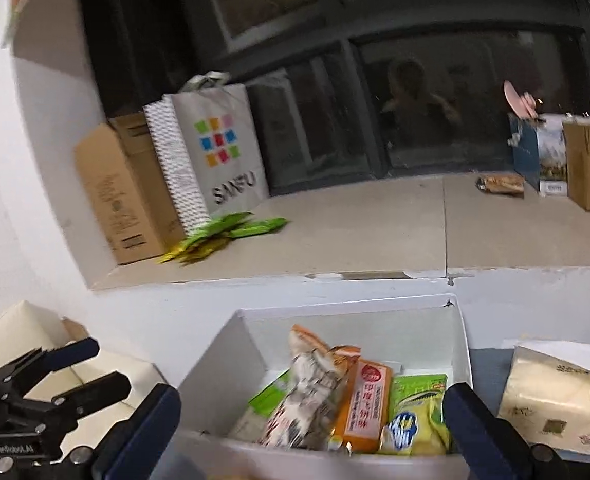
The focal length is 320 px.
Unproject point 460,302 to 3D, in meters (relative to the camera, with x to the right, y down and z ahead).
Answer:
(0.212, 0.073, 0.360)

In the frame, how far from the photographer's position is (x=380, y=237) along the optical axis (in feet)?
1.640

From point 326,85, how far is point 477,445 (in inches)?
37.42

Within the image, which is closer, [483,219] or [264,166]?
[483,219]

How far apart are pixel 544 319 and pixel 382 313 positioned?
22.8cm

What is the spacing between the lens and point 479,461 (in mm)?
62

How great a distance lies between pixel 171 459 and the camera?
13.08 inches

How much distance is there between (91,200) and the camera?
2.621 feet

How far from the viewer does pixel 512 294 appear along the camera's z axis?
12.71 inches

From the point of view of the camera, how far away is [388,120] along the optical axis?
836mm

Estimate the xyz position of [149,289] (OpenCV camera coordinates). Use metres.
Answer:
(-0.315, 0.096, 0.630)

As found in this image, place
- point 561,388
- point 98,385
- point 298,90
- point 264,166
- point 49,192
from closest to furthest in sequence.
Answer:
1. point 98,385
2. point 561,388
3. point 49,192
4. point 298,90
5. point 264,166

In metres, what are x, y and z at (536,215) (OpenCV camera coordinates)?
(0.405, -0.061, 0.422)

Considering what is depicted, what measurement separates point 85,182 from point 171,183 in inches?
11.20

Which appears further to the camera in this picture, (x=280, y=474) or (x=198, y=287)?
(x=198, y=287)

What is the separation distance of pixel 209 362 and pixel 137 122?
2.228 feet

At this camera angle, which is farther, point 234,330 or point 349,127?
point 349,127

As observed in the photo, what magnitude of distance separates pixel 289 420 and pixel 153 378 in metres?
0.699

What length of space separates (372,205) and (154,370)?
2.421ft

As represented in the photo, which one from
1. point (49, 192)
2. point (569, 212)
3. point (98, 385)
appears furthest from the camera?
point (49, 192)

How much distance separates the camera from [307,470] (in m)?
0.196

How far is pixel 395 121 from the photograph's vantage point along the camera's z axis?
32.52 inches

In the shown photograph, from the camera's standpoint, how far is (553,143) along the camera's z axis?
44.5 cm
